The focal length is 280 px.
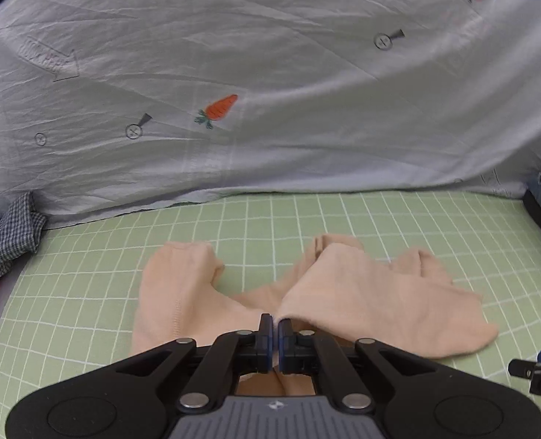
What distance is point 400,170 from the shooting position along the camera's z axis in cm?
45.3

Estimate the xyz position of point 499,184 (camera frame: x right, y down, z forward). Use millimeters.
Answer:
(498, -97, 448)

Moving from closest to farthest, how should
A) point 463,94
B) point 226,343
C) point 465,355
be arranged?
point 226,343, point 465,355, point 463,94

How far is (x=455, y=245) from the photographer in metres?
0.35

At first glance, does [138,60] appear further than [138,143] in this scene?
No

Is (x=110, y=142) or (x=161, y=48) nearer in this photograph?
(x=161, y=48)

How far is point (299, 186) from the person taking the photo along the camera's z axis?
0.46 m

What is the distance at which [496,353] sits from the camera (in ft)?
0.70

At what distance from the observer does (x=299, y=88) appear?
14.85 inches

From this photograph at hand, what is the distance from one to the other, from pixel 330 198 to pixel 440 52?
0.32 m

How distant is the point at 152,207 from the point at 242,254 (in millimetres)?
209

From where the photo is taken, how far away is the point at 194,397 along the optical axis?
0.181 ft

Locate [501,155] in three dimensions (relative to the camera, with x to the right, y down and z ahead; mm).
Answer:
(453, -148, 393)

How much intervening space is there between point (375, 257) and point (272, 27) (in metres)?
0.35

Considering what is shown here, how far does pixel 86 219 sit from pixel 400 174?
23.37 inches

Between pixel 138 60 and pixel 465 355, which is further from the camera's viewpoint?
pixel 138 60

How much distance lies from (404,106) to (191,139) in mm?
352

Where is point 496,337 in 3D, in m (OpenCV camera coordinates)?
(0.278, 0.133, 0.229)

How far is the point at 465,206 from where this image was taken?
42.9 cm

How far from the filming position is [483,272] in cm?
30.8

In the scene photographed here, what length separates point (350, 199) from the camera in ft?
1.45

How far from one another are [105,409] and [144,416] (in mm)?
11

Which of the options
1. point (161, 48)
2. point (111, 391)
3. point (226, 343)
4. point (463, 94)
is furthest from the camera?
point (463, 94)
